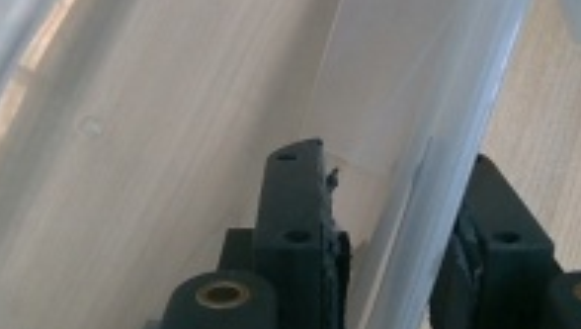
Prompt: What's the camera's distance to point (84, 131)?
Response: 17.8 centimeters

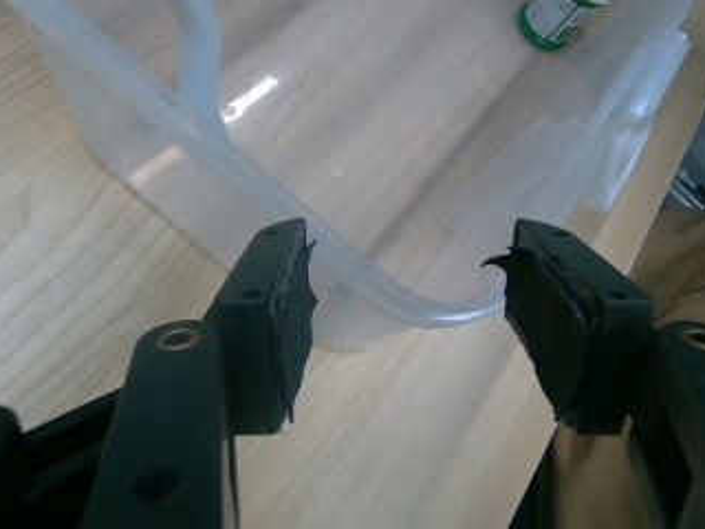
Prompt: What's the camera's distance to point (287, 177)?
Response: 23.9 centimeters

